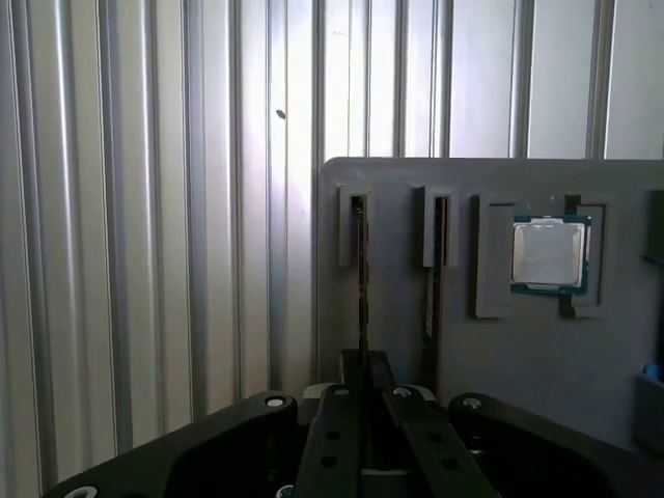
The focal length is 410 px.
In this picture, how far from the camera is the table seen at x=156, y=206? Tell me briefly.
It's about 20.0 cm away.

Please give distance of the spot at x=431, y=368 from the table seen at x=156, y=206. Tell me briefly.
roughly 15.4 cm

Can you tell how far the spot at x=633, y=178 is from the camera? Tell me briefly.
It's about 19.4 cm away.

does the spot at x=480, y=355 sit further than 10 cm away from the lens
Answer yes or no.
yes

